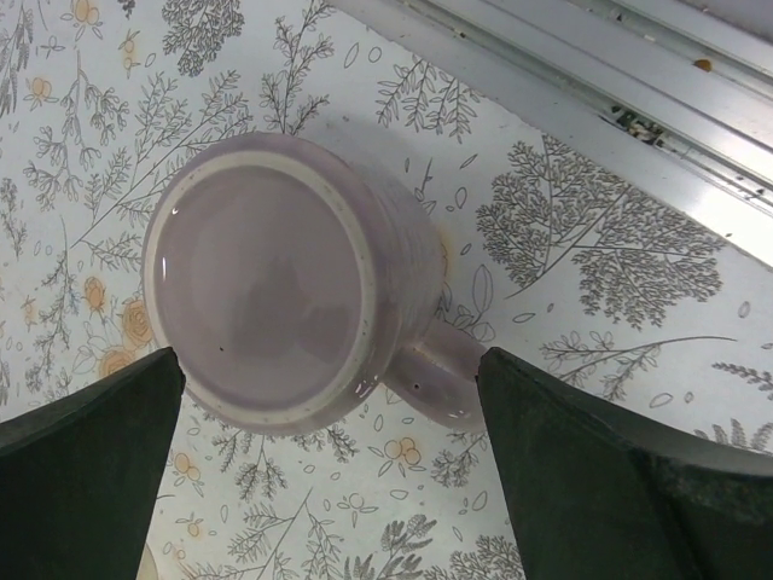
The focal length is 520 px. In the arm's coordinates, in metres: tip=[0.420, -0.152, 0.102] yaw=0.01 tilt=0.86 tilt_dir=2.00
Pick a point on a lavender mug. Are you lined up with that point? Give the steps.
Lavender mug: at (292, 265)
Spot straight below the gripper: (346, 351)
Error right in the picture ≈ -0.020 m
Error up in the picture ≈ 0.026 m
Picture right, in the arm's axes = (cos(yaw), sin(yaw)) = (cos(0.01), sin(0.01)) = (1.000, 0.010)
Picture up, in the arm's axes = (-sin(yaw), cos(yaw)) = (-0.010, 1.000)
Move = error right × picture right + error up × picture up = -0.020 × (1.000, 0.010) + 0.026 × (-0.010, 1.000) = (-0.020, 0.026) m
Target = tip + move = (0.420, -0.152) + (-0.020, 0.026) = (0.400, -0.126) m
Distance to move = √((-0.020)² + 0.026²) = 0.033 m
Lined up (within 0.02 m)? 0.033 ≥ 0.02, so no
